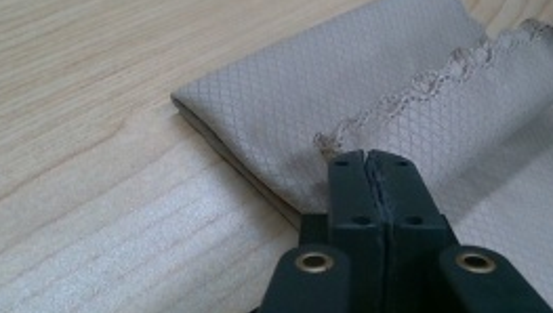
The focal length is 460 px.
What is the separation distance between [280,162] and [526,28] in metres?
0.088

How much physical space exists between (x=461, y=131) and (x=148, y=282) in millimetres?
89

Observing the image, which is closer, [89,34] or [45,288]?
[45,288]

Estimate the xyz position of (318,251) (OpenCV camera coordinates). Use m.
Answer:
(0.007, 0.015, 0.072)

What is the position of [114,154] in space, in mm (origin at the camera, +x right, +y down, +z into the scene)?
(-48, -1, 140)

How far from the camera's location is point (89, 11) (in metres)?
0.170

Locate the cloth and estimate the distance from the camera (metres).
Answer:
(381,127), 0.105 metres

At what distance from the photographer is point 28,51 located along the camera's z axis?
0.513 feet

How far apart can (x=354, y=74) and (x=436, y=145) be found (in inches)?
2.11

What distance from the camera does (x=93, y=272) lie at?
0.120 meters

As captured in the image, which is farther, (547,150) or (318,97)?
(547,150)

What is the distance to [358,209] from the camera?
7.9 cm

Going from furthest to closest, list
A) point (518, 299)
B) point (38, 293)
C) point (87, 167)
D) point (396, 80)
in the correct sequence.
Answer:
1. point (396, 80)
2. point (87, 167)
3. point (38, 293)
4. point (518, 299)

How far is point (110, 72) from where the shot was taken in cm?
15.6

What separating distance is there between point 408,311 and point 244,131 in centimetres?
7.0

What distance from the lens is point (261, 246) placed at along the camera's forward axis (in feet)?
0.426

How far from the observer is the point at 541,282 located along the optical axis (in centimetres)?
12.5

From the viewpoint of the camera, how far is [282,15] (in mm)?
183
